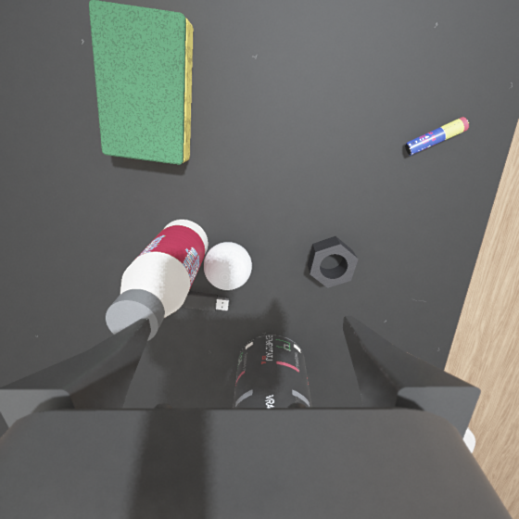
To aim directly at the battery, the end effector must shift, in its own camera frame, up.
Your fingertips get to the sponge if you move the hand 75 mm left, 109 mm up and 125 mm forward.
Along the gripper's pointing direction, the ball lies ahead of the fingertips by 112 mm.
Projected onto the approach axis, the distance from the fingertips to the USB stick comes to 145 mm.
